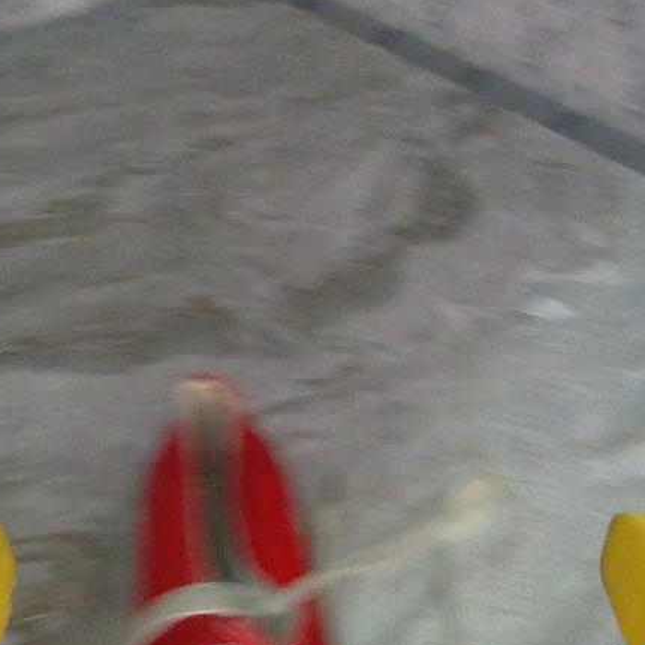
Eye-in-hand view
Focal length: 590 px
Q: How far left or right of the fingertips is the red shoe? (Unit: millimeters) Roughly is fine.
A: left by 29 millimeters
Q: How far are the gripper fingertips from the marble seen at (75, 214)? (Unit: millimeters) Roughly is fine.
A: 352 millimeters
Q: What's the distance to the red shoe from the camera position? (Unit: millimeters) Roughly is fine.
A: 217 millimeters
